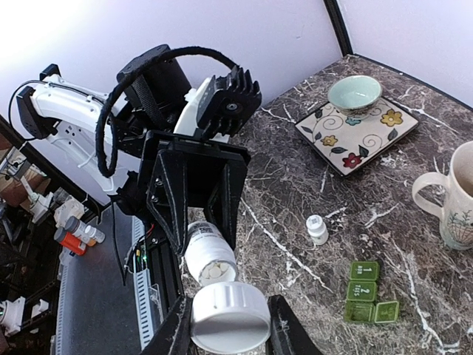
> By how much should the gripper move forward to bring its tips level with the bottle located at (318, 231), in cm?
about 22.7 centimeters
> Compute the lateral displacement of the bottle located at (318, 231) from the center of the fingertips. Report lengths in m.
right: 0.131 meters
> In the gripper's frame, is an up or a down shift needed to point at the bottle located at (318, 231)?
down
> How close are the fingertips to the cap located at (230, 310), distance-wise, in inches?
about 0.9 inches
